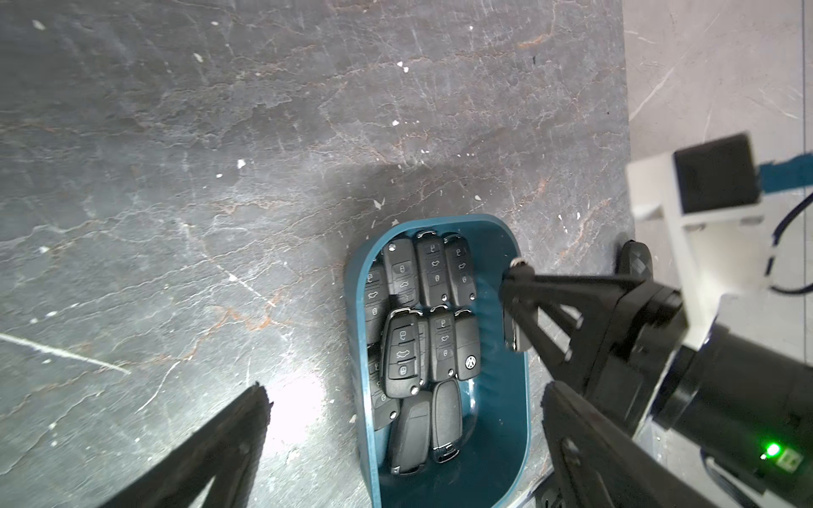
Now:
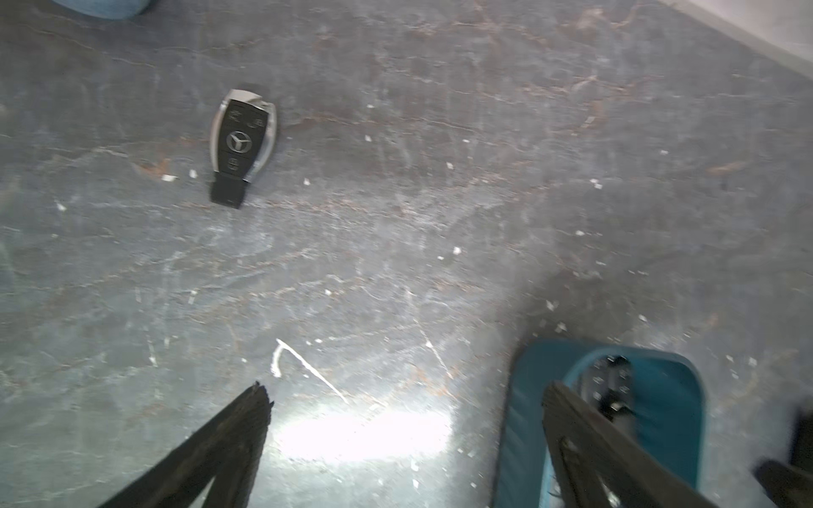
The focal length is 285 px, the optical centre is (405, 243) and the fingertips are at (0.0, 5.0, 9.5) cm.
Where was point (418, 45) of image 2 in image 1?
out of view
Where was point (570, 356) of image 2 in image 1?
[373, 241]
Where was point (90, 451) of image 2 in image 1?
out of view
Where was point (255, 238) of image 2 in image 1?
out of view
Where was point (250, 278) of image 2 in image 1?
out of view
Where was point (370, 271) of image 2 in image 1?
[110, 209]
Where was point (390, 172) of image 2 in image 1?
[99, 73]
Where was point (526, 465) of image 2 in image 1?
[356, 361]
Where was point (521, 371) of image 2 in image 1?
[347, 275]
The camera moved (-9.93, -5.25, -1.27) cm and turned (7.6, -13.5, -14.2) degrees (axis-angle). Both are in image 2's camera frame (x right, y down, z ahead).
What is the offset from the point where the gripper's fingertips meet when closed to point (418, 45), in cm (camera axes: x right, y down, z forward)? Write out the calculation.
Match in image 1: out of view, so can't triangulate
Depth by eye ~ 24.1 cm
Right of the camera ~ 1.1 cm
Down from the camera ~ -15.7 cm
From the fingertips = (right, down, depth) - fingertips = (1.1, -15.7, 24.1) - (0.0, 5.0, 9.5) = (1.1, -20.7, 14.6) cm
Would closing now pinch that exact spot? no
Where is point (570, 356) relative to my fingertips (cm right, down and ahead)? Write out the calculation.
Match in image 1: (373, 241)
Lens distortion: small
Corrected for the turn = (373, 241) rotated by (-7.6, 13.5, 14.2) degrees = (437, 279)
Disparity in x = 437 - 570 = -133 px
Pixels from centre = 437 - 405 = 32 px
Depth = (focal length * move right - pixels from centre * move ahead) / disparity = (285 * (-9.93) - 32 * (-1.27)) / (-133) = (-2830.05 - (-40.64)) / (-133) = -2789.41 / (-133) = 21.0 cm
Right of the camera ~ 12.2 cm
Down from the camera ~ 7.8 cm
From the fingertips = (right, down, depth) - fingertips = (12.2, 7.8, 21.0) - (0.0, 5.0, 9.5) = (12.2, 2.8, 11.5) cm
Would closing now pinch that exact spot? no
